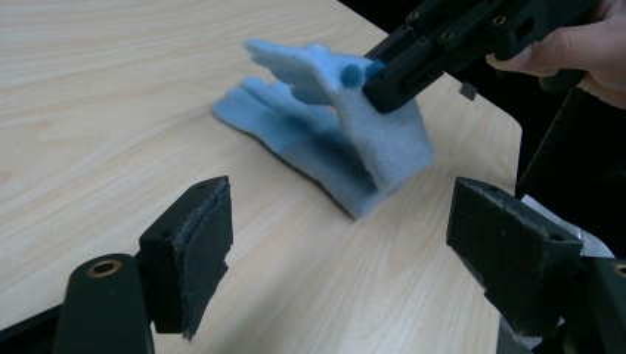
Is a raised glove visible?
Yep
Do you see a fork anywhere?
Nope
